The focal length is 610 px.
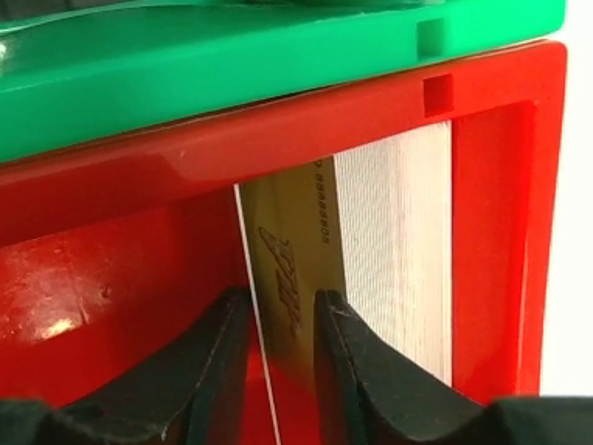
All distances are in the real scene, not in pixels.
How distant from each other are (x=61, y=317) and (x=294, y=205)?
72 millimetres

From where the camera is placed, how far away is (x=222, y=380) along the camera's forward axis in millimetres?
92

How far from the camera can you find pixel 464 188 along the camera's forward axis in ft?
0.466

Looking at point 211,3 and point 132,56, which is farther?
point 211,3

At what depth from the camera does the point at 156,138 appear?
8.6 cm

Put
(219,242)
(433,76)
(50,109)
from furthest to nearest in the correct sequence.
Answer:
(219,242)
(433,76)
(50,109)

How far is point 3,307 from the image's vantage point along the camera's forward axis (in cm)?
15.4

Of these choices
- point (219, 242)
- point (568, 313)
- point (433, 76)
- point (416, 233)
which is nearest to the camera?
point (433, 76)

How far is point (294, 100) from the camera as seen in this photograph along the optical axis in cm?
9.7

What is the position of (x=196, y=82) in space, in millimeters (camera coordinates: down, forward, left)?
(-20, 88, 14)

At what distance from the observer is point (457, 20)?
4.36 inches

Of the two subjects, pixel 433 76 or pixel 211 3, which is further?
pixel 211 3

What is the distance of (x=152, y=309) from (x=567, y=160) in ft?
0.588

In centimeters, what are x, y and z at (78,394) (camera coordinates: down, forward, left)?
(4.9, 17.4, 6.3)

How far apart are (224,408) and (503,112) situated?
8.7 cm

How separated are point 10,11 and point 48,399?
10.3 centimetres

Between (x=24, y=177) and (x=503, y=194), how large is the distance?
10.4cm

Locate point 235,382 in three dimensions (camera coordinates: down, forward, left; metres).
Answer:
(0.029, 0.109, 0.011)

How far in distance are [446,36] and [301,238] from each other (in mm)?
57

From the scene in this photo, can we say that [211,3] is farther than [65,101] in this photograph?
Yes

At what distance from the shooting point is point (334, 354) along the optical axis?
0.101 metres

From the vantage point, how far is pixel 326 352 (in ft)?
0.355

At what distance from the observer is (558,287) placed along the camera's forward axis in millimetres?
279
